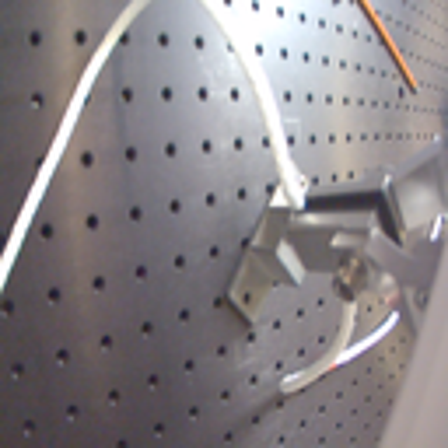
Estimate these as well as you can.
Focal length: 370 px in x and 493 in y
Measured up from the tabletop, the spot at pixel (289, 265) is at 0.029 m.
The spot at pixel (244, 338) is 0.000 m above the tabletop.
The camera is 0.192 m above the tabletop.
